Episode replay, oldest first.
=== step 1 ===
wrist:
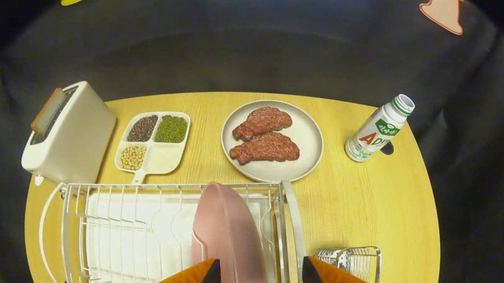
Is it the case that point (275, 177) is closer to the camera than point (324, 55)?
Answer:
yes
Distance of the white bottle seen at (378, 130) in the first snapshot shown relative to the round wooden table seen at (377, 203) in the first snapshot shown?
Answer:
7.1 inches
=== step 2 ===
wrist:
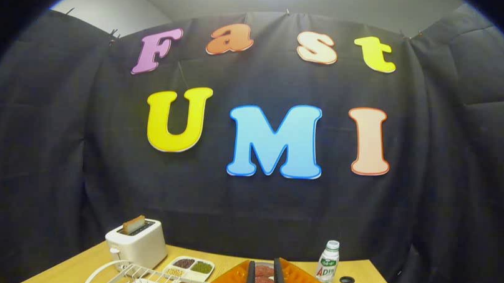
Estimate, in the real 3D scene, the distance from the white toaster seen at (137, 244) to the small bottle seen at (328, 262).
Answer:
22.4 inches
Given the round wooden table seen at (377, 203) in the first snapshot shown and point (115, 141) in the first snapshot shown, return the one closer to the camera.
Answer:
the round wooden table seen at (377, 203) in the first snapshot shown
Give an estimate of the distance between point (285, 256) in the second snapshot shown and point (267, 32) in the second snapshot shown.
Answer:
44.1 inches
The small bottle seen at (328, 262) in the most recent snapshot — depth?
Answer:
17.0 inches
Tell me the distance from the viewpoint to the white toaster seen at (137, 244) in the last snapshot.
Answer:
18.5 inches
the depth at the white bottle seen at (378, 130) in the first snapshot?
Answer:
12.5 inches
